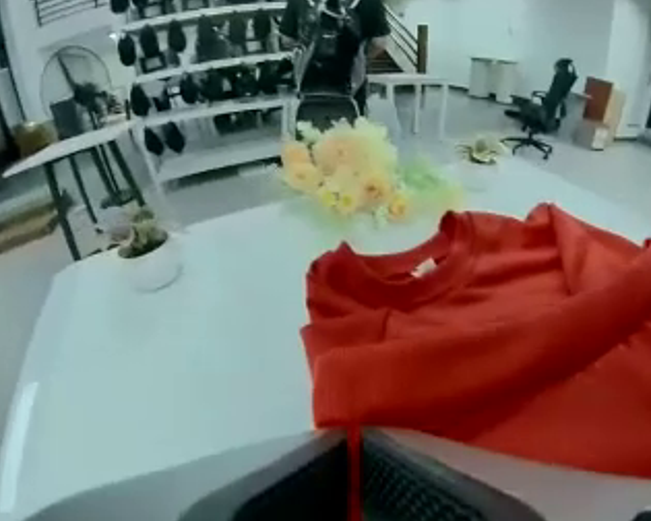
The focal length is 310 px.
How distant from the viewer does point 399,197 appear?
1.171 ft

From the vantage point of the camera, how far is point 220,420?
18.3cm

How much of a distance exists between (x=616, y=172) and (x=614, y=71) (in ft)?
6.762

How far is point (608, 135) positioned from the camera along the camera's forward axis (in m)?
3.462

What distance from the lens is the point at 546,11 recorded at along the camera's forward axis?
3.396 metres

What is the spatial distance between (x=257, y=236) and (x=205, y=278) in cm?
8.2

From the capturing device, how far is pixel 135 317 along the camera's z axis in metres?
0.266

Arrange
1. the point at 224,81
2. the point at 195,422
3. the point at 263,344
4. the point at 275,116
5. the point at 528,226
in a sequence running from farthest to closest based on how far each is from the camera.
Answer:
the point at 275,116
the point at 224,81
the point at 528,226
the point at 263,344
the point at 195,422

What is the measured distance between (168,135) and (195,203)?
0.618 m

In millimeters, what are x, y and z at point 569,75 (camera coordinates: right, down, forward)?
(2478, -1977, 2395)

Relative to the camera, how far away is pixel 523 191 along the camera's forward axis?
433 mm

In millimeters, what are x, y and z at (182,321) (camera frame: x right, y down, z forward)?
(-125, 52, 259)

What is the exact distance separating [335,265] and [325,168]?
0.178m

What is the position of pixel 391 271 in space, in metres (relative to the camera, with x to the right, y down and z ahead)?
(0.059, 0.010, 0.275)

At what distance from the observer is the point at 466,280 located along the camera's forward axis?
25.1cm

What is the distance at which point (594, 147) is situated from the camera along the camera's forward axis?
334.4 cm

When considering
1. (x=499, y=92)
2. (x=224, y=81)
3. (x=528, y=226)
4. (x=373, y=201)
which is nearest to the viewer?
(x=528, y=226)

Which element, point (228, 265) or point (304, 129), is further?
point (304, 129)

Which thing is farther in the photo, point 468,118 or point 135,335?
point 468,118

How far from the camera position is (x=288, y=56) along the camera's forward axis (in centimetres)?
242.7

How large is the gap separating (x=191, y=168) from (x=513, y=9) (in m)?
5.630

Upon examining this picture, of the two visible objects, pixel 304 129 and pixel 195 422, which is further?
pixel 304 129

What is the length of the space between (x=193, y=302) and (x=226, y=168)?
3.095 metres
